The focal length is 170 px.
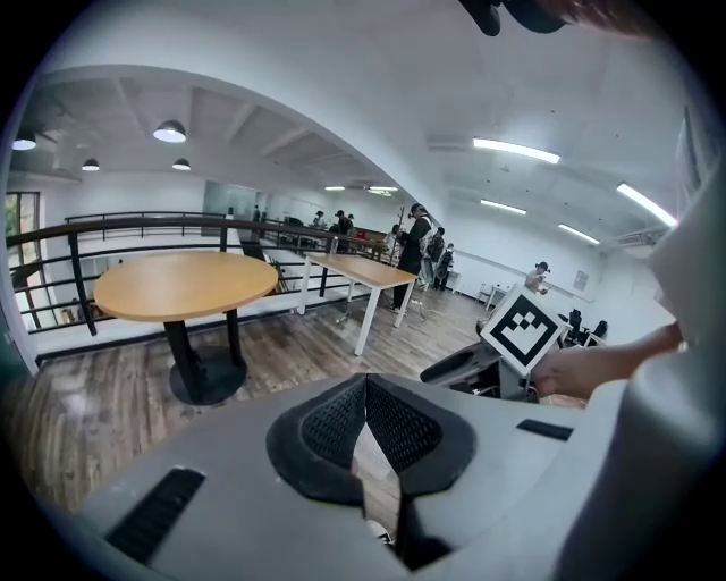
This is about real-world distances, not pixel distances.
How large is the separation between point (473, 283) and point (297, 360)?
226.13 inches

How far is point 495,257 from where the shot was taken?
4714mm

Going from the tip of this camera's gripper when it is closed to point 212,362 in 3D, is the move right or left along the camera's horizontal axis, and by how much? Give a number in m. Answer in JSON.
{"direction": "left", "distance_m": 1.124}

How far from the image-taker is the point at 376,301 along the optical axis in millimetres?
1397

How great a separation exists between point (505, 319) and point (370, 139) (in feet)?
9.10

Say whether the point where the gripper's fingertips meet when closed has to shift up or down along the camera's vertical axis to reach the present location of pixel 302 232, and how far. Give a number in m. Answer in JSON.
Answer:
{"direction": "up", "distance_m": 0.704}

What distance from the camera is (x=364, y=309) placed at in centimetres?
261.6

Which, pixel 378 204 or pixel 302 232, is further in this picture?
pixel 378 204

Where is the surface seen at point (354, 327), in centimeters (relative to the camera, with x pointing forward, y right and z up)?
(205.1, -11.5, -46.1)

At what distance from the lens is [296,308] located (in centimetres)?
200.0

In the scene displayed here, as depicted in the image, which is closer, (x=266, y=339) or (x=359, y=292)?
(x=266, y=339)

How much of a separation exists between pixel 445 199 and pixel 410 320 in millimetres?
4716

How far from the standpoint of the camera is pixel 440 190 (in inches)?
179.24

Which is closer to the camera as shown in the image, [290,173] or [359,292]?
[359,292]

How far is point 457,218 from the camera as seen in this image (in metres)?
5.22

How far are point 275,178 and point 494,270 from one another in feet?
29.22

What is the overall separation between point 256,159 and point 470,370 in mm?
8151

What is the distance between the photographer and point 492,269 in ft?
15.70

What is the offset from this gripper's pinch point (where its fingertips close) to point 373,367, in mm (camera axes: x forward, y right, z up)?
(1355, 80, -647)

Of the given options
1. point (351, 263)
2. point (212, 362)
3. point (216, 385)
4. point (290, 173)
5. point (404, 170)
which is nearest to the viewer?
point (216, 385)

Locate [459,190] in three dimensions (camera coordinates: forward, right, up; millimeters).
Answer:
(4473, 2974, 3090)

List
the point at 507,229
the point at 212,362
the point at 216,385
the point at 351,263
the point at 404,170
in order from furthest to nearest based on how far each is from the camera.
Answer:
the point at 507,229, the point at 404,170, the point at 351,263, the point at 212,362, the point at 216,385

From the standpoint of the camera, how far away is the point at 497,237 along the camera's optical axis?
4600mm

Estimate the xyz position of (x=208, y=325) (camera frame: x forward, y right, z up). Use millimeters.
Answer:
(1257, -1452, -332)

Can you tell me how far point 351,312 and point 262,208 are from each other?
22.323 ft

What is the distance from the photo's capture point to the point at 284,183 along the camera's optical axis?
6.16 meters

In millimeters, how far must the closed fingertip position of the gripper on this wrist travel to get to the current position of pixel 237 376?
1348
